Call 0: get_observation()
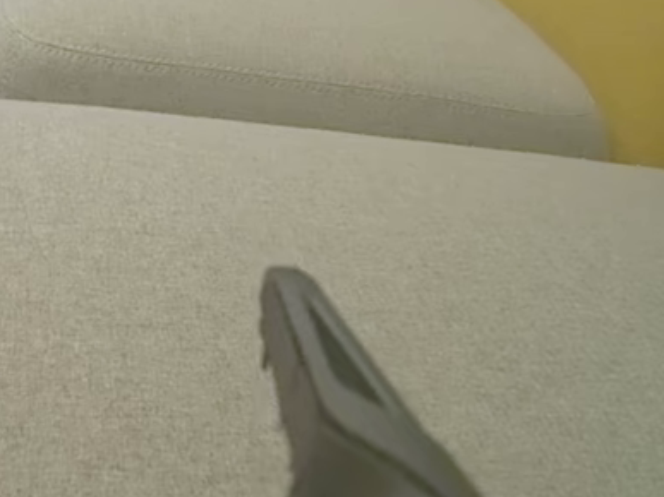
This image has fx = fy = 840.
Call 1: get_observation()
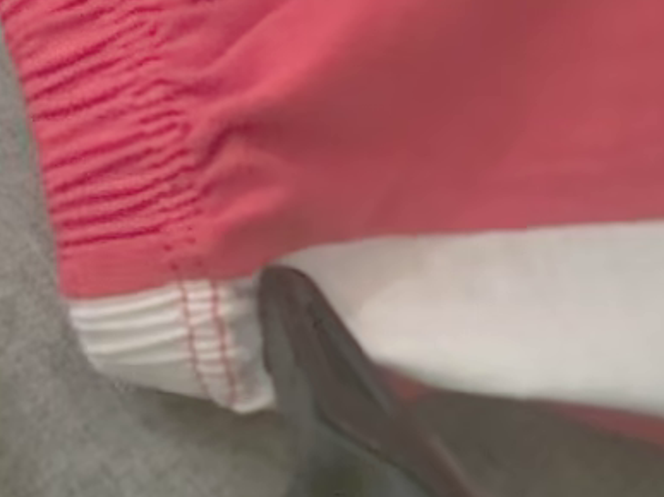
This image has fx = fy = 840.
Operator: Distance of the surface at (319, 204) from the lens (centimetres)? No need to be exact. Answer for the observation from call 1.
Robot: ~11 centimeters
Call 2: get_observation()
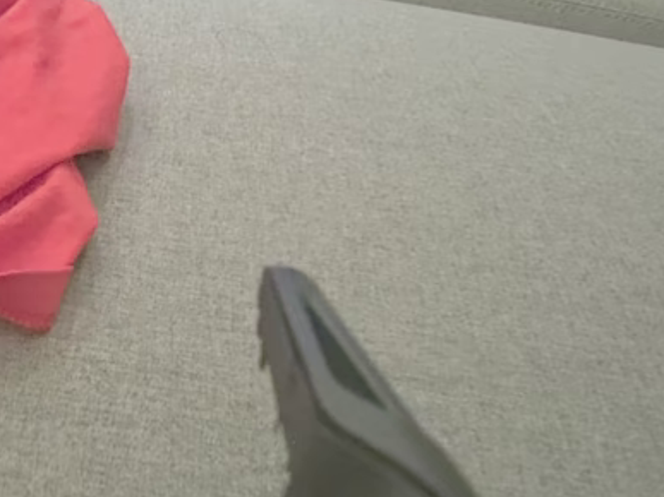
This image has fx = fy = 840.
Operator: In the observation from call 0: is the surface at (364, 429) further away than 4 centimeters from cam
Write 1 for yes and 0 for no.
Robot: 1
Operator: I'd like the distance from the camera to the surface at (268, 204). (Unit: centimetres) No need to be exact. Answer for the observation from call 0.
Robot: ~42 centimeters
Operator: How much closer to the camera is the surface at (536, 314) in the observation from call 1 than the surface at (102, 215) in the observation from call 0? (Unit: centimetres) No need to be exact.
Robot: 26 centimeters
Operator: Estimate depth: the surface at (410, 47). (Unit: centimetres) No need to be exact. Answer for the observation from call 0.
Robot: ~76 centimeters
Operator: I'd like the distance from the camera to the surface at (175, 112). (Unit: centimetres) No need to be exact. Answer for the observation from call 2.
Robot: ~33 centimeters
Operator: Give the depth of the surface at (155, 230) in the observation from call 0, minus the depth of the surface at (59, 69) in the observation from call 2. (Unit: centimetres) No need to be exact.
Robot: 10 centimeters
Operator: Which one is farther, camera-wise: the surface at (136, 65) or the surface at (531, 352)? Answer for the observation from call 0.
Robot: the surface at (136, 65)
